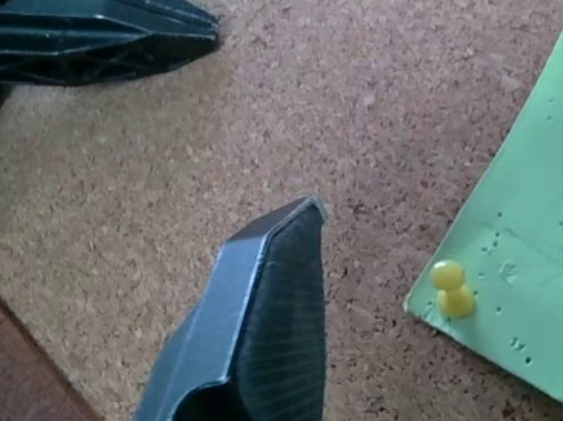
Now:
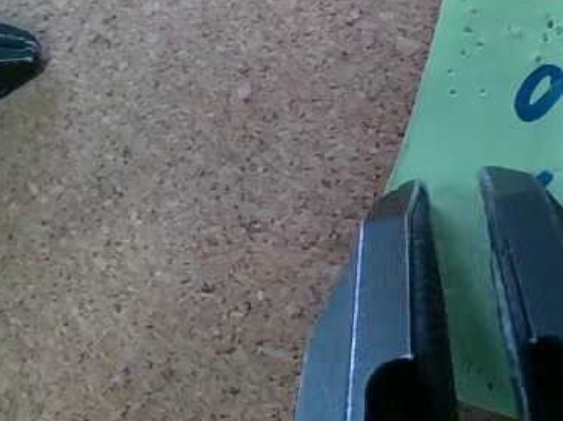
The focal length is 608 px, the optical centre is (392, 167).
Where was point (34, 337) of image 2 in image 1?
[173, 264]
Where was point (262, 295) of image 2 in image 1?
[357, 264]
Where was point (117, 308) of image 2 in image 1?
hidden
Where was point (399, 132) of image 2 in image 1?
[491, 153]
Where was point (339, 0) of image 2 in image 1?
[458, 38]
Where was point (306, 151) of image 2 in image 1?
[412, 155]
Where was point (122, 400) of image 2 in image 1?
hidden
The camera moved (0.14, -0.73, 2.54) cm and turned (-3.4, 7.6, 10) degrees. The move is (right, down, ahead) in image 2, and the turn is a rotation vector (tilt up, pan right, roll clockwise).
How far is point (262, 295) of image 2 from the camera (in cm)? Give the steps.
In image 1: (357, 264)
Lens distortion: small
With the camera's turn undone = (357, 264) rotated by (3.4, -7.6, -10) degrees = (290, 240)
Parallax in y = 240 − 295 = -55 px
Pixels from centre = 240 − 167 = 73 px
Depth = (focal length × move down − pixels from centre × move ahead) / parallax = (608 × (-0.73) − 73 × 2.54) / (-55) = (-443.84 − 185.42) / (-55) = -629.26 / (-55) = 11.4 cm
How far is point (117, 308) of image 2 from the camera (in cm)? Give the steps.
In image 1: hidden, so can't triangulate
Estimated depth ≈ 11.9 cm
